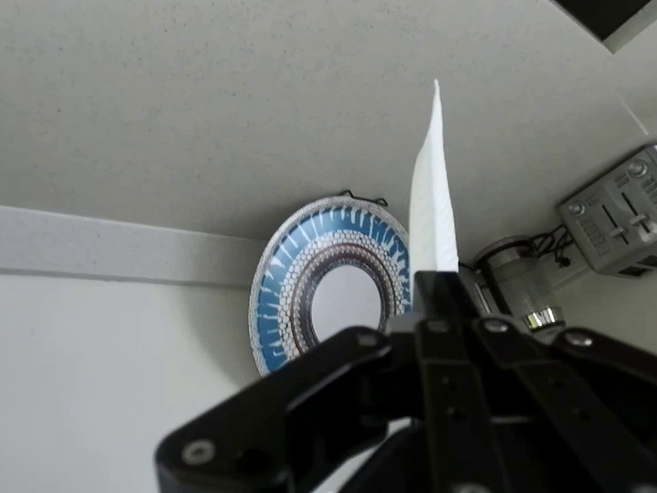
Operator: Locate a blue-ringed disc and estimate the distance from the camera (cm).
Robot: 341,298, 91.9 centimeters
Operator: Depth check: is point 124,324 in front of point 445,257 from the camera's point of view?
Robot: No
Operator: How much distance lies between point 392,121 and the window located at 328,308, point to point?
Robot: There isn't a window in this view.
